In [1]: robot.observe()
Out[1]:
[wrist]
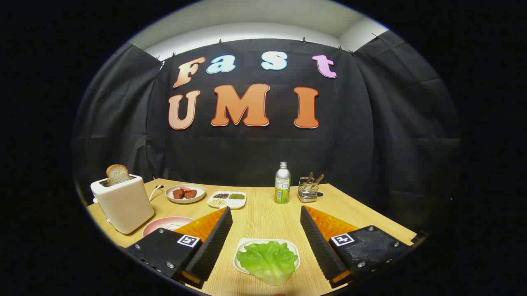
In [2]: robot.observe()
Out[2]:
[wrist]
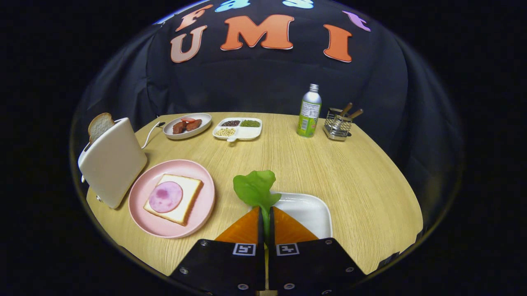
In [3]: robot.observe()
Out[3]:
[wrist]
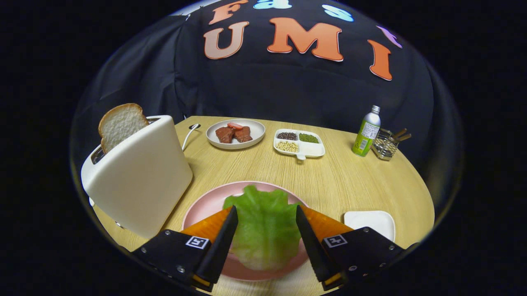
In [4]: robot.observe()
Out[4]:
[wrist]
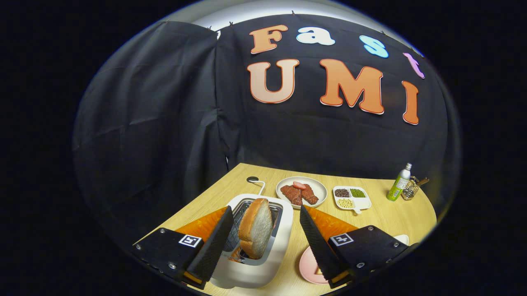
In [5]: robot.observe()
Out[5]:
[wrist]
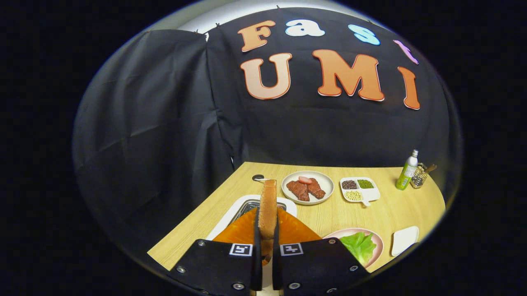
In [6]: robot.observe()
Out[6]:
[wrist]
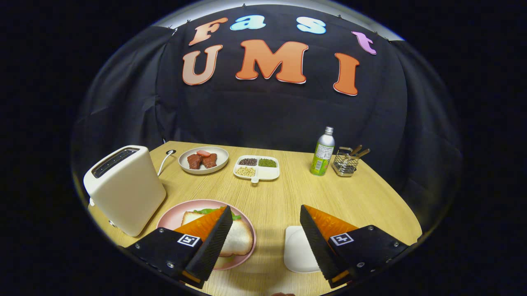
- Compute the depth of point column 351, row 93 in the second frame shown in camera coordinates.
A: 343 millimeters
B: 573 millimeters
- B
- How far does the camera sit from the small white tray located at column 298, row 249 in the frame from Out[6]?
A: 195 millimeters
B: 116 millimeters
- A
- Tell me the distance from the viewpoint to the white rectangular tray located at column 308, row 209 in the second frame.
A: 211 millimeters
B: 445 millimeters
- A
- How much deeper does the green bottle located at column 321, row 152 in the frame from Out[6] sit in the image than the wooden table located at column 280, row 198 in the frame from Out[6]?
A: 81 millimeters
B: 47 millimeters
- A
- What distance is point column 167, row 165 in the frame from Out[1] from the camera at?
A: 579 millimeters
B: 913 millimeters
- B
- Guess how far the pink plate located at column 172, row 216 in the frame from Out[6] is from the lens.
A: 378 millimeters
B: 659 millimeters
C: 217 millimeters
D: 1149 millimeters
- C
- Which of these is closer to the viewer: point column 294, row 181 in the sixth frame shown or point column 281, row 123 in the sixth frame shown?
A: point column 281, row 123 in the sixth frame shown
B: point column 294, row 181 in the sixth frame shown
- B
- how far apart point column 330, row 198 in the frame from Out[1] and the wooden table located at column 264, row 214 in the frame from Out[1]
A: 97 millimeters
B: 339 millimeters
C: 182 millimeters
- B
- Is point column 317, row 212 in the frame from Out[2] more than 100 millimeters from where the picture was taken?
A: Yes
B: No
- A
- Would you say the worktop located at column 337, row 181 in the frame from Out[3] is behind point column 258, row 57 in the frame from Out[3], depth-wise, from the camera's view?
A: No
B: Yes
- A
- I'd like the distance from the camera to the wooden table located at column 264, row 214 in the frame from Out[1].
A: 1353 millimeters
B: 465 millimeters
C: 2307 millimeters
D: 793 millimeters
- B
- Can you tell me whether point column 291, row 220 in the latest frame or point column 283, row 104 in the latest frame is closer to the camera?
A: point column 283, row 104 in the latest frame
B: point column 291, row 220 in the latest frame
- B
